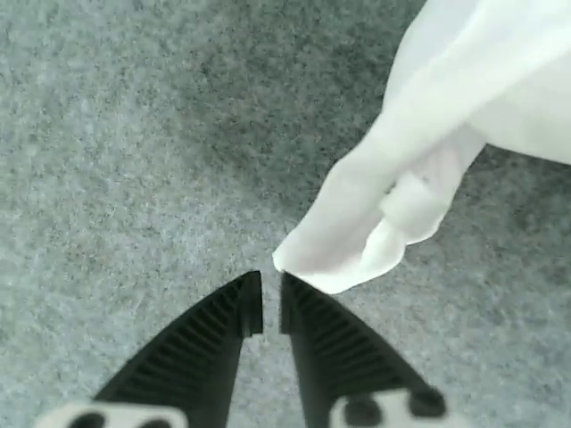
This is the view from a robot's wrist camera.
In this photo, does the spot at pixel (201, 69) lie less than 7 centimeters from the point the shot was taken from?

No

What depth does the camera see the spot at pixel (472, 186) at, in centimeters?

About 14.2 centimeters

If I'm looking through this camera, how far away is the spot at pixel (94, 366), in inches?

About 7.9 inches

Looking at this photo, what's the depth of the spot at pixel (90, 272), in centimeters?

About 18.6 centimeters

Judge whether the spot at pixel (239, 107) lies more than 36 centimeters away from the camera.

No

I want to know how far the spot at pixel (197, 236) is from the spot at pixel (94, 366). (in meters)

About 0.092 meters

